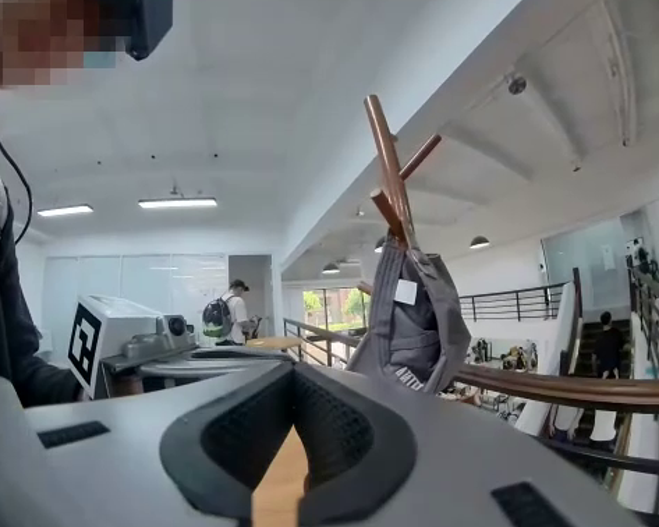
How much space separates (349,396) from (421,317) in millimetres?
228

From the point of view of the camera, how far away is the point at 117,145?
194.9 centimetres

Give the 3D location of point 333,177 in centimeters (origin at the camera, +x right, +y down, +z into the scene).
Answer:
(5.0, -76.8, 182.6)

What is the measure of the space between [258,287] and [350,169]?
3.36 meters

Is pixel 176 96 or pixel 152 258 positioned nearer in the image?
pixel 176 96

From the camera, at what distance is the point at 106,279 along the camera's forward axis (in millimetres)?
2780

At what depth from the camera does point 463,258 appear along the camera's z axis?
17.826ft

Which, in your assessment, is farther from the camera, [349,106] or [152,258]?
[152,258]

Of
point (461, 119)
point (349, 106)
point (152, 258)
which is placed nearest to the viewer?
point (349, 106)

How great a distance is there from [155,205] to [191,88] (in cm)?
166.3

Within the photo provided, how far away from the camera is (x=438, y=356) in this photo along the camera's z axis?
25.6 cm

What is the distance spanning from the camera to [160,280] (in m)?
3.20

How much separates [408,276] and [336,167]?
170.7cm

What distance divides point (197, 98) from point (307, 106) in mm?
1372

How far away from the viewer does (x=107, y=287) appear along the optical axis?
277.2cm

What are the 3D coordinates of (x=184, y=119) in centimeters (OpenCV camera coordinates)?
(-184.3, -193.9, 205.3)

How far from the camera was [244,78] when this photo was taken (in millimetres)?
1809

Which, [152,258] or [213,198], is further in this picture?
[152,258]

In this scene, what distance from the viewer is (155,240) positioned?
10.658ft

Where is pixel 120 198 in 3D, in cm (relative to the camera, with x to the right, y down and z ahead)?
(-416.5, -135.2, 292.8)

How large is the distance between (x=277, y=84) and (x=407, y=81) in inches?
73.74

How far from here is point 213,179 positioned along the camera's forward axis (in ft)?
10.82

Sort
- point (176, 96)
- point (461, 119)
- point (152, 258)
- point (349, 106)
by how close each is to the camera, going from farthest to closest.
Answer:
point (152, 258) → point (461, 119) → point (176, 96) → point (349, 106)
